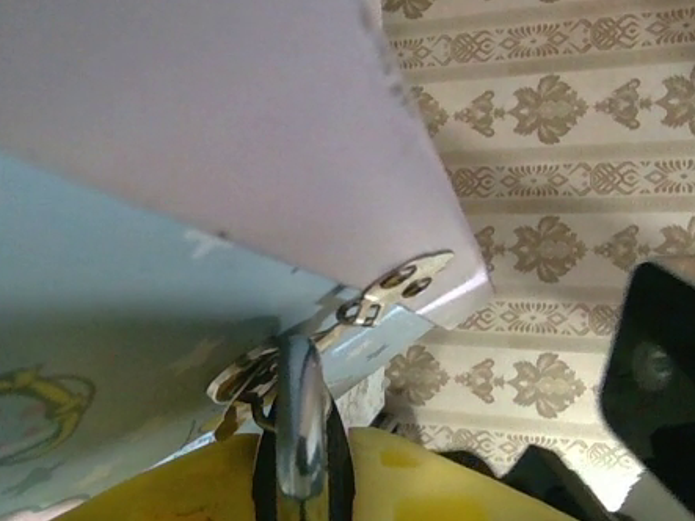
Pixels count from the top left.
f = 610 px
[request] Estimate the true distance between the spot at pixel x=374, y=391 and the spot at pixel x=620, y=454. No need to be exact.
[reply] 25 cm.
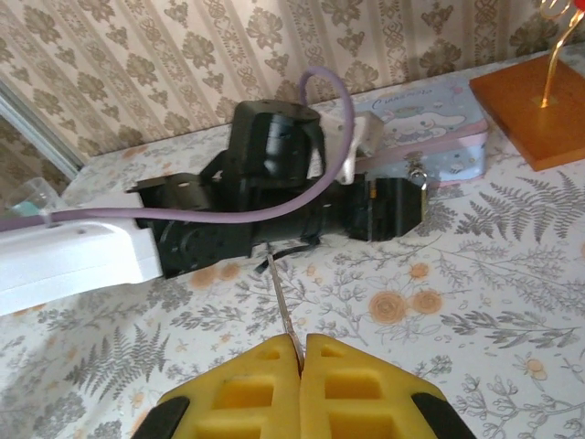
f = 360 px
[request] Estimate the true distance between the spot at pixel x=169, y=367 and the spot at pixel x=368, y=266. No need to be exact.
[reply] 27 cm.
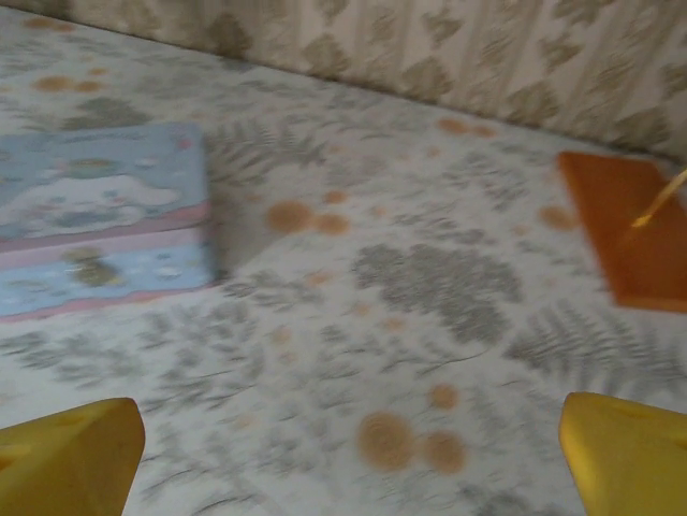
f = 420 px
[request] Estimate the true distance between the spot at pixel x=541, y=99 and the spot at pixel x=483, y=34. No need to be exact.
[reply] 11 cm.
